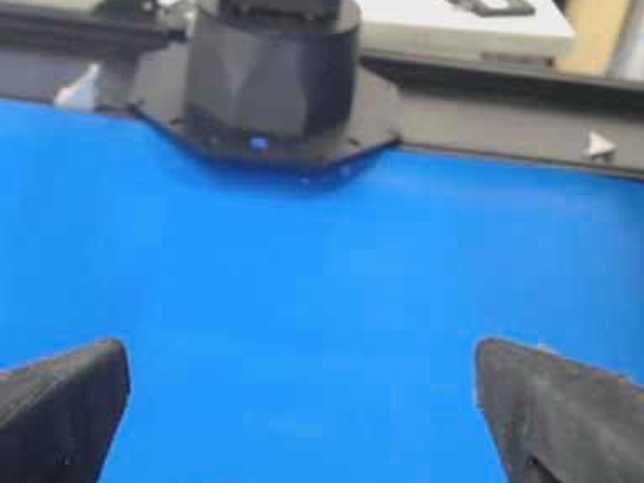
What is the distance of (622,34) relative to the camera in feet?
8.897

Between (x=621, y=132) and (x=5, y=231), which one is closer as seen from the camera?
(x=5, y=231)

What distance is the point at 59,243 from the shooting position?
661 mm

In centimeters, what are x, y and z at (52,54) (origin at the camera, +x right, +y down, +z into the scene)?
(-21.6, -14.9, 88.8)

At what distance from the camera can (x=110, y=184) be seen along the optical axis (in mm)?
724

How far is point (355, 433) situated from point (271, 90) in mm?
293

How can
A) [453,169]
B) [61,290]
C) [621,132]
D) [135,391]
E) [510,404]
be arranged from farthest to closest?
[621,132] > [453,169] > [61,290] > [135,391] > [510,404]

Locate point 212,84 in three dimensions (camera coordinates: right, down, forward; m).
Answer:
(-0.077, -0.110, 0.782)

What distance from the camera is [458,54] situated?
1183 millimetres

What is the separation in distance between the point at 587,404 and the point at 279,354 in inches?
19.35

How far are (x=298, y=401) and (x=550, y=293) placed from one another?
205 mm

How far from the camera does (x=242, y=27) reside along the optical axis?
0.754 metres

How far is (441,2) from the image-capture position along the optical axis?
1219 mm

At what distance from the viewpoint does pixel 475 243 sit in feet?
2.407

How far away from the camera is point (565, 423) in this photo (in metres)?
0.126

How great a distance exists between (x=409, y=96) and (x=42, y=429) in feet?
2.626

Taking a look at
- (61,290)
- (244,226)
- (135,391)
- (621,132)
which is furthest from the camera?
(621,132)

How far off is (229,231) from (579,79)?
40.1 centimetres

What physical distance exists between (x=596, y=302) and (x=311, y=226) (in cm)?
19.0

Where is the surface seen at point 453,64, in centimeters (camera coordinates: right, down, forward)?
(11.2, -15.1, 95.0)

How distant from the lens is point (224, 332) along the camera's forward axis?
617 mm

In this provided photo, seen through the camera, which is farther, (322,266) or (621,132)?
(621,132)

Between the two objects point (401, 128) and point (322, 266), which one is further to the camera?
point (401, 128)
